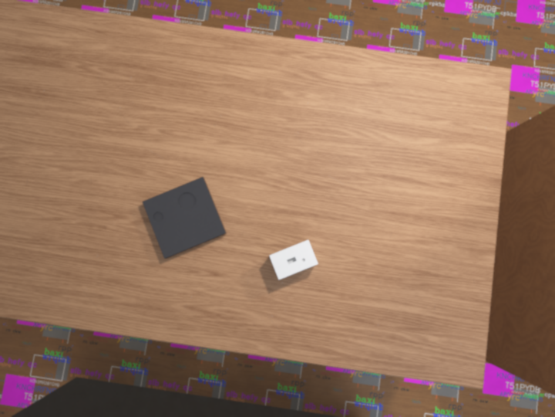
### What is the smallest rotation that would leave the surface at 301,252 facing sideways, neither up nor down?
90°

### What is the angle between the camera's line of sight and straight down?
6°

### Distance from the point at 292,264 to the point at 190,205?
199 millimeters

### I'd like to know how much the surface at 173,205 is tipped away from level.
0°

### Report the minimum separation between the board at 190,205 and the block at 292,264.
82 millimeters

